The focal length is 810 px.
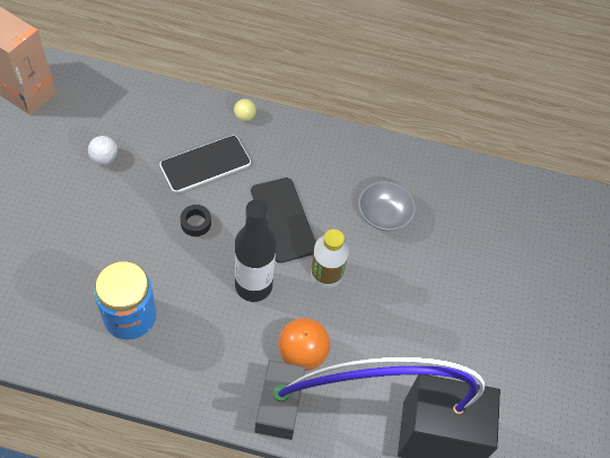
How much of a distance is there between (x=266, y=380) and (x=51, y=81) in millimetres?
668

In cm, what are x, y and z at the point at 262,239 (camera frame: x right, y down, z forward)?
(-5.9, 1.4, 113.3)

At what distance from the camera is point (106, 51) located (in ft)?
8.61

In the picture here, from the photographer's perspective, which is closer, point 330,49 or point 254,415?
point 254,415

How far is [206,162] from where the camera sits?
139.1cm

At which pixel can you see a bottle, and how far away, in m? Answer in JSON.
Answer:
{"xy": [254, 255], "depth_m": 1.148}

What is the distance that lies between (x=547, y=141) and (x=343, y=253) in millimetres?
1553

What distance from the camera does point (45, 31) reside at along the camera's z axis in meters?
2.65

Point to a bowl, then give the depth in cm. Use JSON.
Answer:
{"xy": [386, 206], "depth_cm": 137.7}

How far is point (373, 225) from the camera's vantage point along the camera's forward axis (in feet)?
4.35

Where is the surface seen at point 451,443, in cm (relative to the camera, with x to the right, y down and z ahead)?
(19.3, 28.3, 107.5)

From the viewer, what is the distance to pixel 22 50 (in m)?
1.31

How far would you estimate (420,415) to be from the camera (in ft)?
3.52

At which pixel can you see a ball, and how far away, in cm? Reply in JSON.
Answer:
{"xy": [102, 149], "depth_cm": 134.4}

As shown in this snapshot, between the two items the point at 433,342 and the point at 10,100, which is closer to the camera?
the point at 433,342

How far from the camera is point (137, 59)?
2618mm

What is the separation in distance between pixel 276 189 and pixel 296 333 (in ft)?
0.97

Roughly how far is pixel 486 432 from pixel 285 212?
1.611 feet

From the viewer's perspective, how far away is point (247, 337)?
1244 millimetres
